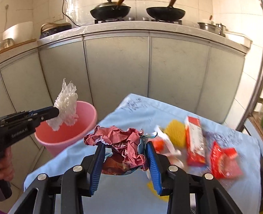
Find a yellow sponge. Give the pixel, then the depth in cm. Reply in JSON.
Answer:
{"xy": [175, 134], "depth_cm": 28.7}

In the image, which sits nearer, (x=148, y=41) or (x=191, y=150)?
(x=191, y=150)

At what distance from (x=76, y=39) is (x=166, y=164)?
798 millimetres

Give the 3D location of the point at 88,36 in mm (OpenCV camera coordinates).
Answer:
(-248, -425, 619)

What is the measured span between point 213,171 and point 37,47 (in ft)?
3.584

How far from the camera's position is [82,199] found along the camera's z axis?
17.0 centimetres

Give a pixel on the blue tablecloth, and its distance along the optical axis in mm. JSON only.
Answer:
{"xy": [125, 206], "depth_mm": 167}

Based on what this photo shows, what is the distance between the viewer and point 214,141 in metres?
0.220

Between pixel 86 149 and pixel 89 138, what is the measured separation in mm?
180

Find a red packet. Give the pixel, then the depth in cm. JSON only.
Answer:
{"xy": [224, 161], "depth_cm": 18.2}

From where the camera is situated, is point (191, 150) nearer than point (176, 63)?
Yes

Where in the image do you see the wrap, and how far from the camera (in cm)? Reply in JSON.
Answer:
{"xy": [65, 106], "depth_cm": 21.0}

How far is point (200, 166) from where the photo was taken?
8.82 inches

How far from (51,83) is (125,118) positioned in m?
0.763

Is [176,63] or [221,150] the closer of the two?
[221,150]

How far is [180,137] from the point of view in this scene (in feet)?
0.923

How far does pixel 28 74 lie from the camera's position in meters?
0.584

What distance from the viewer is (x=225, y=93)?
776 mm

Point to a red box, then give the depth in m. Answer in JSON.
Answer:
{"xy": [195, 141], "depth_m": 0.253}

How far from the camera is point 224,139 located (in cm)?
27.2

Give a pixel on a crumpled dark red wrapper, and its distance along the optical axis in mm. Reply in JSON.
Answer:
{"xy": [122, 144], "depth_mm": 110}

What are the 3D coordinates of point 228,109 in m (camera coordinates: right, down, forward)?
(0.875, 0.012, 0.859)

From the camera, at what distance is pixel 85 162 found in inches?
3.25
